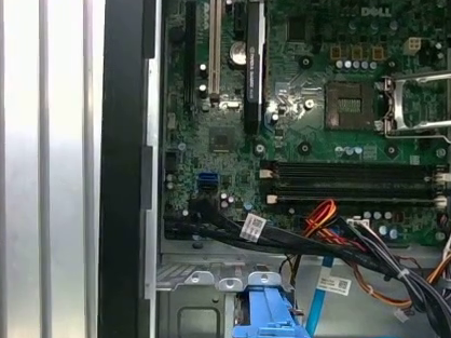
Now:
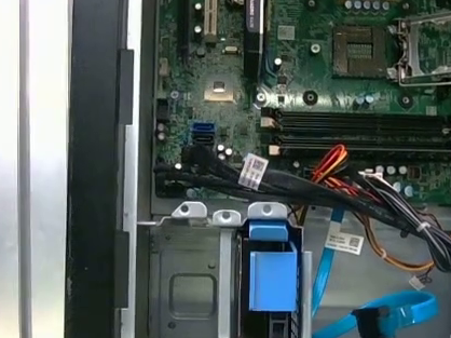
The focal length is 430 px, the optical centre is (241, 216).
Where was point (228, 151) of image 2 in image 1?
[230, 199]
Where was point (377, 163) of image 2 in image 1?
[364, 209]
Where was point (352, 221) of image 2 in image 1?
[341, 265]
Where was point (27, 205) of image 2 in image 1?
[47, 245]
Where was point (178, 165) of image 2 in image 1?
[185, 212]
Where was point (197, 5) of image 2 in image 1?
[202, 66]
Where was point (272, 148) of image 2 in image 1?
[270, 197]
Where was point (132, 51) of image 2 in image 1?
[150, 146]
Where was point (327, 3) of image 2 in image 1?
[320, 62]
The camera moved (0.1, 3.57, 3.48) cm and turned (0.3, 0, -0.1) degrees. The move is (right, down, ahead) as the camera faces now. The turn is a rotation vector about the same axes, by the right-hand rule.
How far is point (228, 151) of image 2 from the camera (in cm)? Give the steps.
Same point in image 1: (230, 199)
Lens distortion: small
Without the rotation = (230, 199) rotated by (-0.3, 0, 0.1) degrees = (230, 201)
Shift in y = 201 - 151 = 50 px
Pixels from centre = 201 - 216 = -15 px
Depth = (focal length × move down - pixels from centre × move ahead) / shift = (430 × 3.57 - (-15) × 3.48) / 50 = (1535.1 - (-52.2)) / 50 = 1587.3 / 50 = 31.7 cm
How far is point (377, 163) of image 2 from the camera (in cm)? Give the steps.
Same point in image 1: (364, 209)
Lens distortion: small
Without the rotation = (364, 209) rotated by (-0.3, 0, 0.1) degrees = (364, 211)
Shift in y = 211 - 163 = 48 px
Pixels from centre = 211 - 216 = -5 px
Depth = (focal length × move down - pixels from centre × move ahead) / shift = (430 × 3.57 - (-5) × 3.48) / 48 = (1535.1 - (-17.4)) / 48 = 1552.5 / 48 = 32.3 cm
